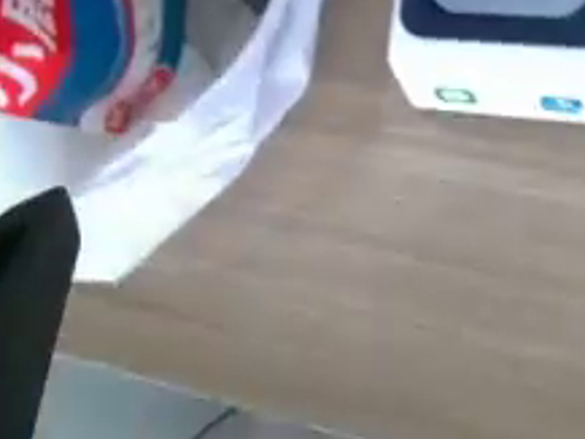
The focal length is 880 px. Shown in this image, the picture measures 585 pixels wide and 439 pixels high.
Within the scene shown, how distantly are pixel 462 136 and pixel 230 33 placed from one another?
0.425 ft

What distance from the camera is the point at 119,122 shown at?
44.4 cm

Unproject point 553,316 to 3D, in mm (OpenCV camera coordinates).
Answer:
(109, 40, 358)

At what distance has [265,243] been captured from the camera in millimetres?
412

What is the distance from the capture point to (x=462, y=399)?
0.364 m

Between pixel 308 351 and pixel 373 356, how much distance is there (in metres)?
0.030

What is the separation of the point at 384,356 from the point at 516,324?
5.9 centimetres

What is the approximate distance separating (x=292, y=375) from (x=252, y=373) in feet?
0.065

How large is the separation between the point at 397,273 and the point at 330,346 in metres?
0.044

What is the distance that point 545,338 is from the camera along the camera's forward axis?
1.170 feet

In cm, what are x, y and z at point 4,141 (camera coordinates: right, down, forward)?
(-13.2, -3.6, 41.8)

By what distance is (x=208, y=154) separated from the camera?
37.6cm

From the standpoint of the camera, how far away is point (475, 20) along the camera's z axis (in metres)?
0.337

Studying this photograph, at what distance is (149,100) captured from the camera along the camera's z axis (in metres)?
0.452

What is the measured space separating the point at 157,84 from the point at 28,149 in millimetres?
71

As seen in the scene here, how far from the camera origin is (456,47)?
338 millimetres

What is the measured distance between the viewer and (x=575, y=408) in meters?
0.346

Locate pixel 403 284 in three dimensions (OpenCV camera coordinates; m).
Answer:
(0.049, 0.028, 0.384)
